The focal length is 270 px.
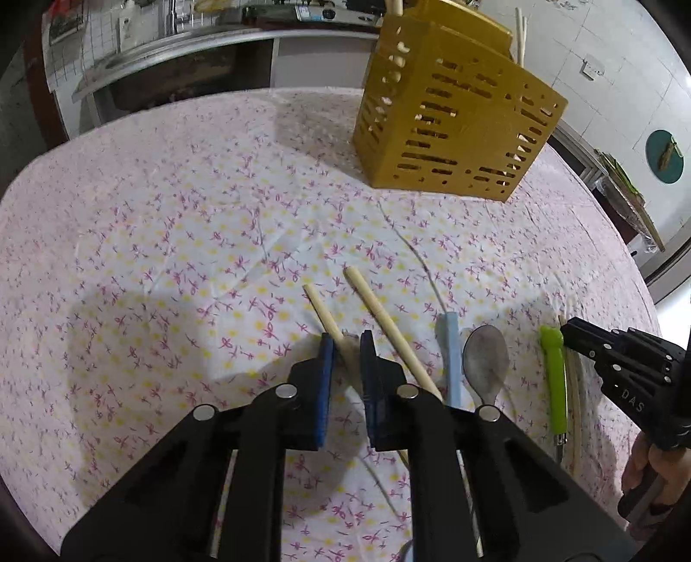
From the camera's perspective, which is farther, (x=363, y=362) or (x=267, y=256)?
(x=267, y=256)

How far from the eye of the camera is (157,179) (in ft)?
0.505

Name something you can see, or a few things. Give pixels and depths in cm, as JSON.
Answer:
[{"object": "metal spoon", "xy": [484, 359], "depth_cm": 12.6}, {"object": "mustard-yellow slotted utensil holder", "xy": [454, 129], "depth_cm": 15.2}, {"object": "light-blue plastic spoon", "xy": [451, 350], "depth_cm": 12.8}, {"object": "worktop", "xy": [172, 241], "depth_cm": 13.3}, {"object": "pale wooden chopstick", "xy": [321, 311], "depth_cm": 13.2}]

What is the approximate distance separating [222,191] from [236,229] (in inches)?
1.42

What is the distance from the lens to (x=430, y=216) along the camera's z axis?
184 mm

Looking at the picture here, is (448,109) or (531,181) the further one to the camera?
(531,181)

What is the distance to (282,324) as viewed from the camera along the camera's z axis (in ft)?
0.408

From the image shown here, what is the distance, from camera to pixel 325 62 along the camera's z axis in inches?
31.58

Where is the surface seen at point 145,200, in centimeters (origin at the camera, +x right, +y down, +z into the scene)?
(-13.9, -5.2, 14.3)

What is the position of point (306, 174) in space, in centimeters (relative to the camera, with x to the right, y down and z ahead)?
(-2.8, -7.2, 18.2)

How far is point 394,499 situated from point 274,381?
81mm

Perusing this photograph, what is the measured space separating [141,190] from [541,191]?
42.6cm

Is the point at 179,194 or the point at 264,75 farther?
the point at 264,75

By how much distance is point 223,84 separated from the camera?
66.5 cm

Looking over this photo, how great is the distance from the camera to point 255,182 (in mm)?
168

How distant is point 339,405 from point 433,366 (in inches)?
2.07

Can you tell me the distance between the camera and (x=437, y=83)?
0.122 metres

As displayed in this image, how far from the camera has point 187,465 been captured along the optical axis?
0.135 feet
